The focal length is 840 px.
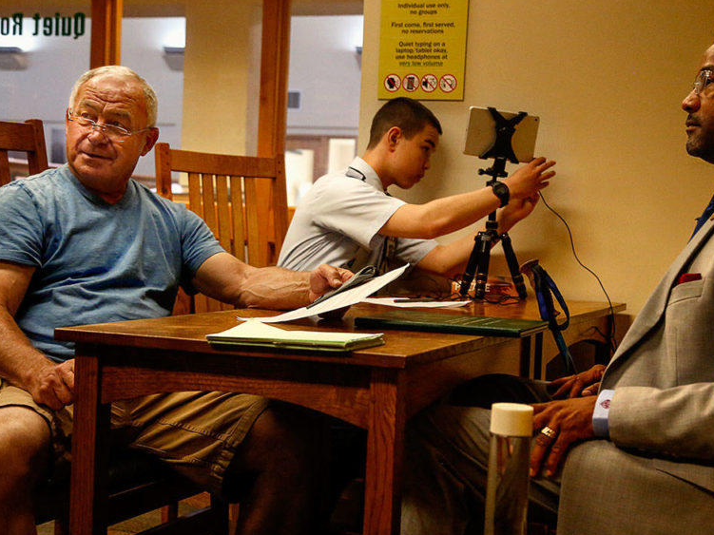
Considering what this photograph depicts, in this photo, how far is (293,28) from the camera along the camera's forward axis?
4234mm

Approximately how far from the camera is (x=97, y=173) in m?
1.86

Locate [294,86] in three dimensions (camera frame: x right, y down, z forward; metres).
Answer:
(-0.35, -1.01, 4.70)

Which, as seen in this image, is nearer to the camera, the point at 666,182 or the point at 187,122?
the point at 666,182

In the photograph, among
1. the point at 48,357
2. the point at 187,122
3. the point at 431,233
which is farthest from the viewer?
the point at 187,122

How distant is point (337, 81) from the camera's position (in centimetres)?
641

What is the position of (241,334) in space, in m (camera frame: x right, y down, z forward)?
(-0.17, 0.10, 1.24)

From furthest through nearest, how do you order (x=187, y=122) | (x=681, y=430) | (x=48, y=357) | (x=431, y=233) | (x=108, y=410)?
(x=187, y=122) > (x=431, y=233) > (x=48, y=357) > (x=108, y=410) > (x=681, y=430)

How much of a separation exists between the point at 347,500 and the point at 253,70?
2.96 metres

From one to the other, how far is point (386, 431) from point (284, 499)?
0.39 meters

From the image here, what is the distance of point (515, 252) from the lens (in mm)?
2626

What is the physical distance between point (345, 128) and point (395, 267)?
20.0 feet

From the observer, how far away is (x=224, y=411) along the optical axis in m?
1.50

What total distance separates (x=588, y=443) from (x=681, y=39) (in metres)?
1.67

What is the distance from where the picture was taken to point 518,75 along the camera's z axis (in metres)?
2.59

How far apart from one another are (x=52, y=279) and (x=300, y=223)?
0.84 metres

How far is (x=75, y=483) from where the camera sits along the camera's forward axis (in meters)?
1.35

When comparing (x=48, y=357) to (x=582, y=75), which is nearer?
(x=48, y=357)

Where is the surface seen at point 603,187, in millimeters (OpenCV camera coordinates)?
(750, -243, 2517)

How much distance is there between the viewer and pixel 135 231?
1904 millimetres

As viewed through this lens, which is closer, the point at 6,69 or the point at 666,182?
the point at 666,182

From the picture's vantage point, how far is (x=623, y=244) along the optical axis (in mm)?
2512

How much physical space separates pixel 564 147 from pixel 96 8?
2.78m
